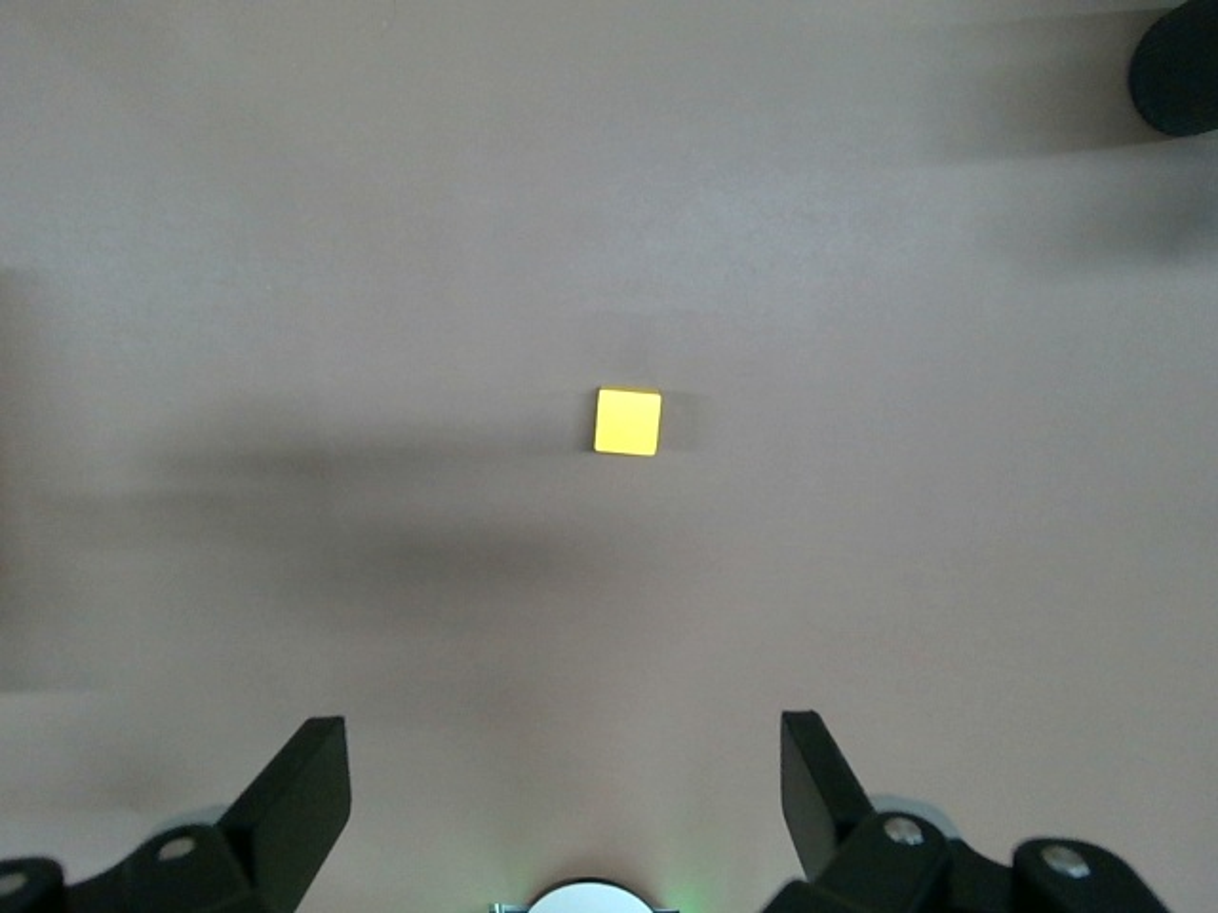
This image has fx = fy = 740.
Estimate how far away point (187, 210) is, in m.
0.608
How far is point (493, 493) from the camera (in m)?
0.648
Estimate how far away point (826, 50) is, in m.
0.574
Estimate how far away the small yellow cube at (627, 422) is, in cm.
58.1
